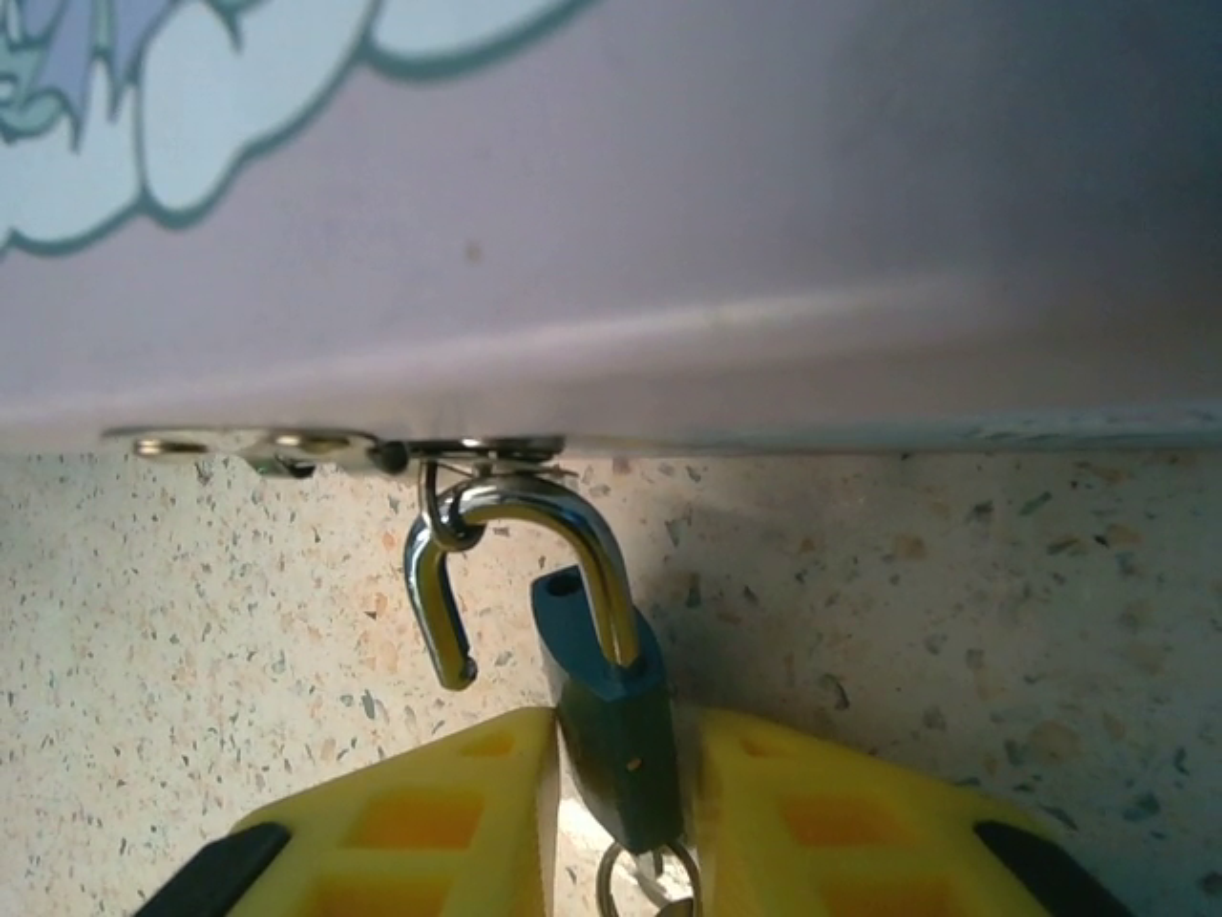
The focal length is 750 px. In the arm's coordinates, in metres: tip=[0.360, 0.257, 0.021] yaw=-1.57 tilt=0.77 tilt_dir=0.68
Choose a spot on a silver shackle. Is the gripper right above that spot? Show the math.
Silver shackle: at (527, 497)
Going straight down, the gripper lands at: (624, 744)
Error right in the image ≈ 0.008 m, ignoring height (the point only appears left of the landing spot because of the viewpoint)
Error up in the image ≈ 0.029 m
Image right, in the arm's axes = (cos(yaw), sin(yaw)) = (cos(-1.57), sin(-1.57)) = (0.001, -1.000)
Image up, in the arm's axes = (-sin(yaw), cos(yaw)) = (1.000, 0.001)
Move = error right * image right + error up * image up = 0.008 * (0.001, -1.000) + 0.029 * (1.000, 0.001) = (0.029, -0.008) m
New position = tip + move = (0.360, 0.257) + (0.029, -0.008) = (0.389, 0.249) m
Distance to move = sqrt(0.029^2 + (-0.008)^2) = 0.030 m
Lined up (within 0.02 m)? 0.030 >= 0.02, so no
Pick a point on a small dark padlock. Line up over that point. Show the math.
Small dark padlock: at (613, 707)
Going straight down, the gripper lands at: (624, 744)
Error right in the image ≈ 0.008 m
Error up in the image ≈ 0.008 m
Image right, in the arm's axes = (cos(yaw), sin(yaw)) = (cos(-1.57), sin(-1.57)) = (0.001, -1.000)
Image up, in the arm's axes = (-sin(yaw), cos(yaw)) = (1.000, 0.001)
Move = error right * image right + error up * image up = 0.008 * (0.001, -1.000) + 0.008 * (1.000, 0.001) = (0.008, -0.008) m
New position = tip + move = (0.360, 0.257) + (0.008, -0.008) = (0.368, 0.249) m
Distance to move = sqrt(0.008^2 + (-0.008)^2) = 0.011 m
Lined up already (within 0.02 m)? 0.011 < 0.02, so yes
